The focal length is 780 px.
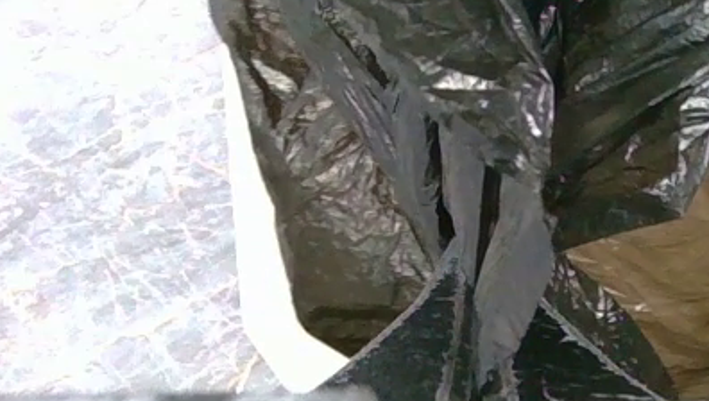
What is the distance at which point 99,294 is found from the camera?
48.0cm

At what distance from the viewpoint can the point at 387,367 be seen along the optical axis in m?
0.087

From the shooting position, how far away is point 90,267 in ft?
1.588

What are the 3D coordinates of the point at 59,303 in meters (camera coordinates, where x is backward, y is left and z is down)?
(-0.475, 0.162, 0.057)

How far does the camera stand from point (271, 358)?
48.6 cm

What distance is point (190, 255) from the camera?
498mm

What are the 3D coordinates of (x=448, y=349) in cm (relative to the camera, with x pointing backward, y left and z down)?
(-9.1, -1.1, 1.7)

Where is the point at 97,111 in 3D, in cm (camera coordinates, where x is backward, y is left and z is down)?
(-51.3, 15.6, -5.6)

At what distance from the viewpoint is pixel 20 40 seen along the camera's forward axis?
20.32 inches

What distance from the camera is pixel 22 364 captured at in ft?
1.516

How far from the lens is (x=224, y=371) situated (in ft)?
1.578

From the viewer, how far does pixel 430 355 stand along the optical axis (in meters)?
0.090

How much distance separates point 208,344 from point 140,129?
14.2cm

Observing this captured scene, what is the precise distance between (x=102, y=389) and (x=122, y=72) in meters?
0.196
